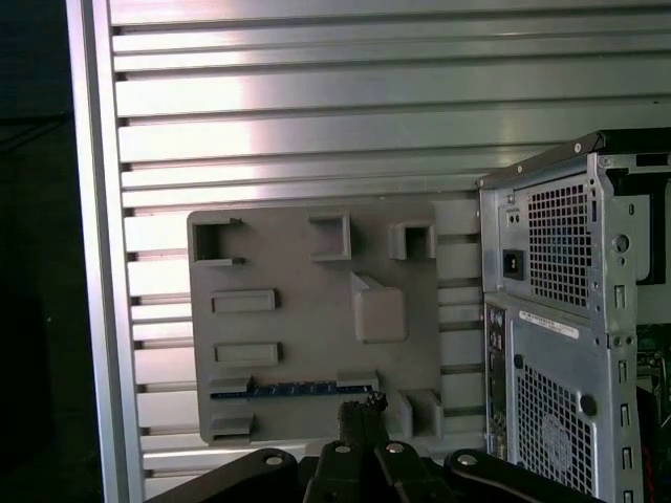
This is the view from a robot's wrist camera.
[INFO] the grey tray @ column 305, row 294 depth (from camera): 0.364 m.
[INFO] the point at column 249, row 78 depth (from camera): 0.363 m.
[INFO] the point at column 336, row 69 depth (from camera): 0.363 m.
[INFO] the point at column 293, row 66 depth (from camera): 0.363 m.
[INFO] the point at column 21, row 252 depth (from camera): 1.130 m.
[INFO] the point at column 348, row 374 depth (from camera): 0.362 m.
